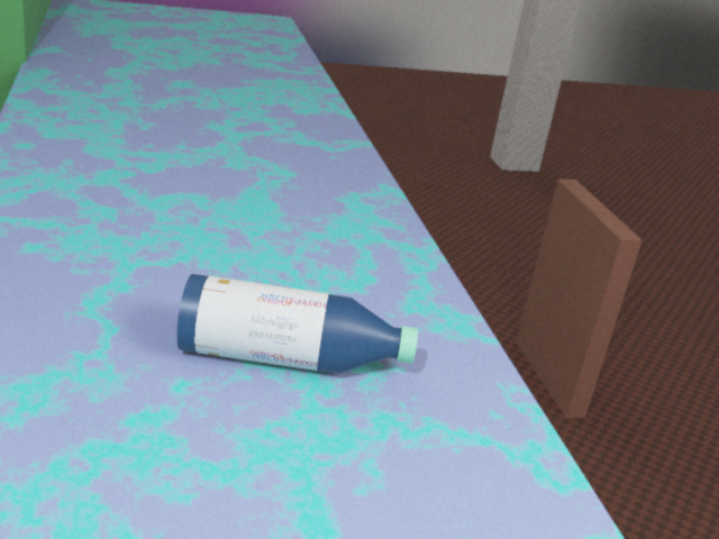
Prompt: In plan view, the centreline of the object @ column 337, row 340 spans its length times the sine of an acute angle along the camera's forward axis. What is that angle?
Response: Around 4°

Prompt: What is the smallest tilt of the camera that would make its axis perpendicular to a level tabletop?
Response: Around 62°

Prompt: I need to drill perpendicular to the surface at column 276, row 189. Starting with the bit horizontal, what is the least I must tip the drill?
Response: Around 90°

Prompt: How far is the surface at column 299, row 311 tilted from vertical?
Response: Around 57°

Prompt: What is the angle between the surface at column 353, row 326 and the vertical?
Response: Around 43°

